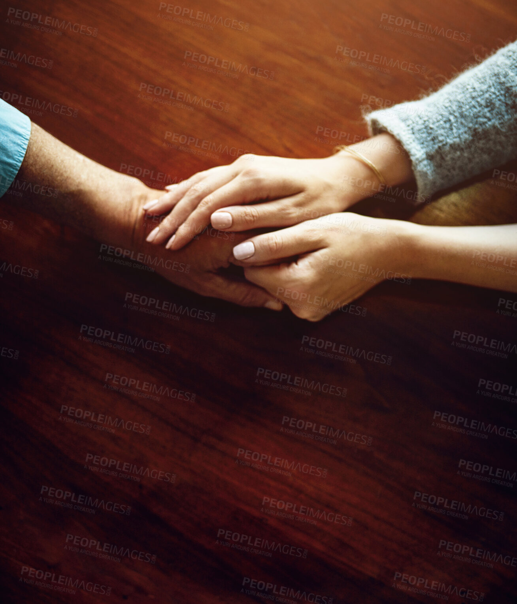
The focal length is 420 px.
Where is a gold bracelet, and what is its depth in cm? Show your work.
Location: (362, 160)
Opposite edges: (338, 145), (385, 180)
Span in pixels = √((385 - 338)² + (180 - 145)²) = 59 px
Actual span ≈ 5.2 cm
Distance from the camera = focal length × actual span / span in pixels = 420 × 5.2 / 59 = 37.0 cm
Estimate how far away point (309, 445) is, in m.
0.36
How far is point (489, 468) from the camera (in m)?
0.36
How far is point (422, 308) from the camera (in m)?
0.37
